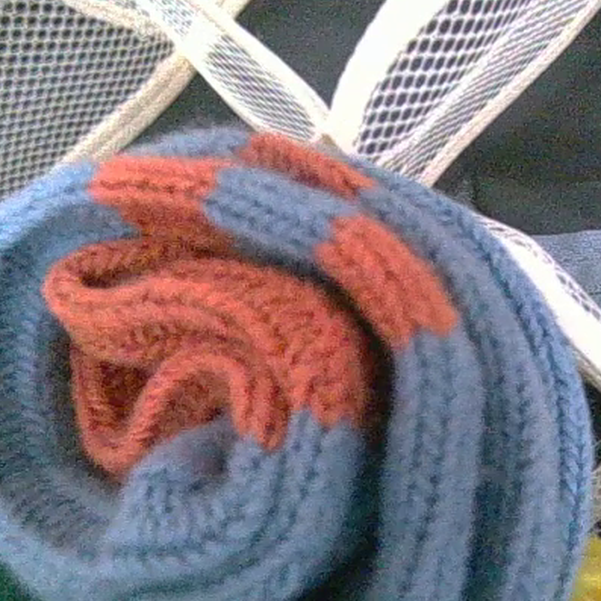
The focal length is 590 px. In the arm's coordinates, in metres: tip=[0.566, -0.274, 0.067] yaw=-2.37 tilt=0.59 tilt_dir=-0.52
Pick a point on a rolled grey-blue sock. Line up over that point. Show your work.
Rolled grey-blue sock: pixel (255, 430)
Where the gripper would land: (376, 554)
Offset right in the picture: about -0.003 m
Offset up in the picture: about 0.021 m
Picture right, in the arm's axes = (cos(yaw), sin(yaw)) = (cos(-2.37), sin(-2.37)) = (-0.717, -0.697)
Picture up, in the arm's axes = (-sin(yaw), cos(yaw)) = (0.697, -0.717)
Move = offset right * picture right + offset up * picture up = -0.003 * (-0.717, -0.697) + 0.021 * (0.697, -0.717) = (0.017, -0.013) m
Goal = tip + move = (0.566, -0.274) + (0.017, -0.013) = (0.583, -0.287) m
Distance to move = sqrt(0.017^2 + (-0.013)^2) = 0.021 m
Lined up to begin with (within 0.02 m)? 0.021 >= 0.02, so no
